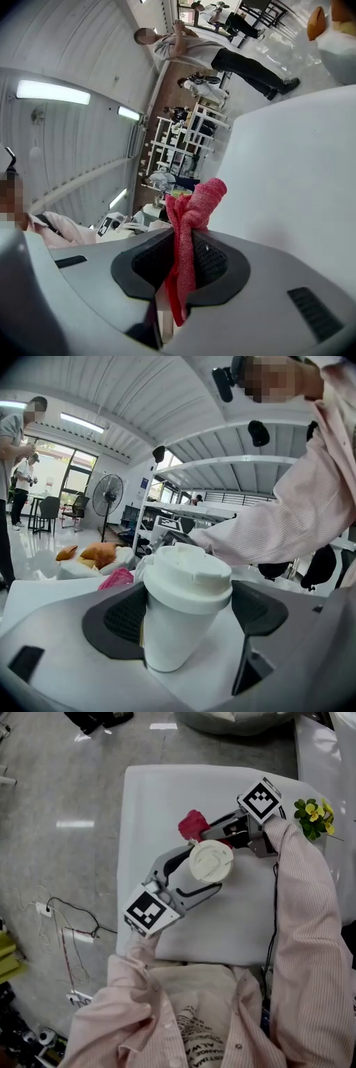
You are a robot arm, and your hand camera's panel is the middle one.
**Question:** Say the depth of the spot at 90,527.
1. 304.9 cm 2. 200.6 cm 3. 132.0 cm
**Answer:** 1.

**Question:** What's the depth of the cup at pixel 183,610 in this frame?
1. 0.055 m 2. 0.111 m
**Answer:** 1.

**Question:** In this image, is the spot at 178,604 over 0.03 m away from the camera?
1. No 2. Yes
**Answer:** 2.

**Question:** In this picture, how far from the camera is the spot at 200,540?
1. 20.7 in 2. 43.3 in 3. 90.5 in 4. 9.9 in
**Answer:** 4.

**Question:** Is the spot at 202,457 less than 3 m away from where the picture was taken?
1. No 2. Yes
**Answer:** 2.

